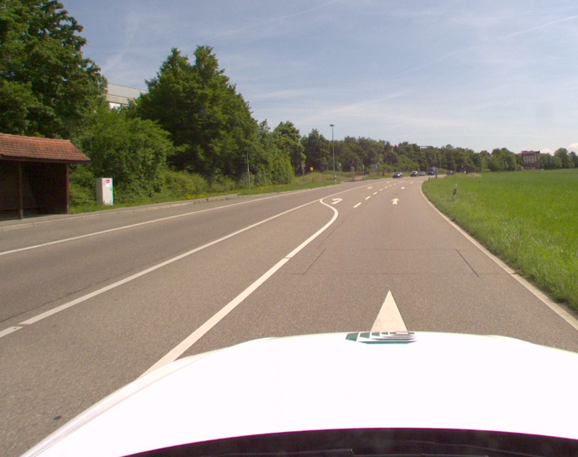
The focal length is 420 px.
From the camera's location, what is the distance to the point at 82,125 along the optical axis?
25554 mm

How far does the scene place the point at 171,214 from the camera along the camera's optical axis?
1872 cm

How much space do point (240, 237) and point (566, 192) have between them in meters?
20.6

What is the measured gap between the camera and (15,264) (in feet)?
28.8

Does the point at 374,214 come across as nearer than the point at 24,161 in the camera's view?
Yes

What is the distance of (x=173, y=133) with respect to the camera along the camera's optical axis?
118 feet

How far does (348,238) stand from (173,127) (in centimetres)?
3111

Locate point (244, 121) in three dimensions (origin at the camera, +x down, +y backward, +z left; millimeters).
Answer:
(-10088, -41103, 3973)

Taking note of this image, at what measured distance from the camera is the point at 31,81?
24.5 m

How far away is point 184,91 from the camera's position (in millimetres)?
35429

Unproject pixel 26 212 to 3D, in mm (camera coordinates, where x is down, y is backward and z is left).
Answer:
(-858, -20180, 10493)

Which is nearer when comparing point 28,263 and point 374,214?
point 28,263

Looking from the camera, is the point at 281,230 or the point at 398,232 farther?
the point at 281,230

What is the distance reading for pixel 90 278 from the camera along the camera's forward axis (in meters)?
7.08

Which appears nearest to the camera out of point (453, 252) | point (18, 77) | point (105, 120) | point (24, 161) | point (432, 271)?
point (432, 271)

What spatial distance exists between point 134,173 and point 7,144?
27.9 ft

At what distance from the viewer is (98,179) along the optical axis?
2304cm

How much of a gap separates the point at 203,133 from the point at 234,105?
394 cm

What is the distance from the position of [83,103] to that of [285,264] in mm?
22589

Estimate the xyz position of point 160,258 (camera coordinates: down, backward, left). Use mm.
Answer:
(493, -8687, 2271)

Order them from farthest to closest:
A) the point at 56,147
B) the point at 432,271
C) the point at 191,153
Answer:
the point at 191,153
the point at 56,147
the point at 432,271

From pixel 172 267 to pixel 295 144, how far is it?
5812 centimetres

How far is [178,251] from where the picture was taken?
9.06 m
